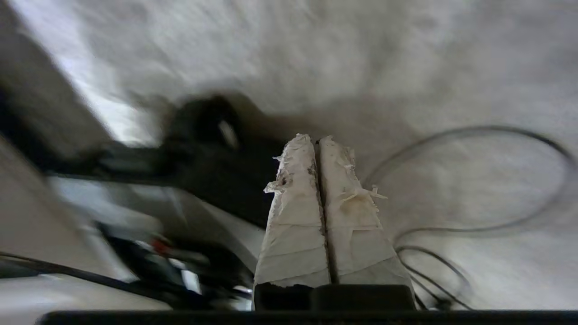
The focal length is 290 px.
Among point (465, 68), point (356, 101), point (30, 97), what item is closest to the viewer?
point (465, 68)

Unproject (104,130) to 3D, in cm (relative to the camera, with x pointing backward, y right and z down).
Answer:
(-70.1, -44.9, -8.6)

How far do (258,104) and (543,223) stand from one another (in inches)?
19.33

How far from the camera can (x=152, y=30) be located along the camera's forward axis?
0.48m

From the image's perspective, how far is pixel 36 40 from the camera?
58.1cm

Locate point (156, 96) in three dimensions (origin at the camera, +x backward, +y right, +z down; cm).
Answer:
(-56.8, -26.2, -13.4)

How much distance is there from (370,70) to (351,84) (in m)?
0.03

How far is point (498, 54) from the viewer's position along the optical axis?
335mm

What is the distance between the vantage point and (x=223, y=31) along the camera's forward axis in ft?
1.42

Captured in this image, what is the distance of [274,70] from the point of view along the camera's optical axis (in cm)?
44.6

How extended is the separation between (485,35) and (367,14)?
135 mm

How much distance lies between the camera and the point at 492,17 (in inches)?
12.43

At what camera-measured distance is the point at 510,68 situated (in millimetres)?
339

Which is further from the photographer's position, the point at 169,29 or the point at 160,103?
the point at 160,103

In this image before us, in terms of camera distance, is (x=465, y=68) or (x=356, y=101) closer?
(x=465, y=68)

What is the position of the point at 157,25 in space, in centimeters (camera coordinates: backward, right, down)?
(-46.7, -21.5, -22.6)

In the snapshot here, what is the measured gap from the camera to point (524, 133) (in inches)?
14.89

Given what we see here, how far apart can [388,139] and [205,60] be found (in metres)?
0.32

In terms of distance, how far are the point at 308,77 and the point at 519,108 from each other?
0.908 feet

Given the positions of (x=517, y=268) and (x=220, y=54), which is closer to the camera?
(x=220, y=54)

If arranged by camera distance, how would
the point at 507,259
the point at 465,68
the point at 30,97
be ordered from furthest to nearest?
1. the point at 30,97
2. the point at 507,259
3. the point at 465,68

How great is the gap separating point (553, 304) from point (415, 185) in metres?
0.37

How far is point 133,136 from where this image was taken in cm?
67.4
